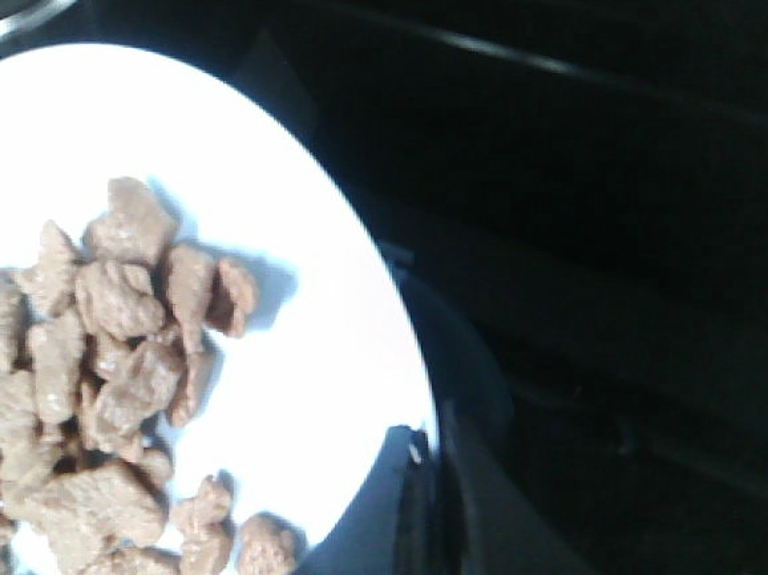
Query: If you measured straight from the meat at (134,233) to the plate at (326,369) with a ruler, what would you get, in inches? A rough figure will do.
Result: 2 in
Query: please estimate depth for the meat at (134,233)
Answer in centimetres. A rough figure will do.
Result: 15 cm
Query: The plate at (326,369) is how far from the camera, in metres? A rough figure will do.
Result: 0.14 m
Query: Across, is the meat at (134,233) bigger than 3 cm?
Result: no
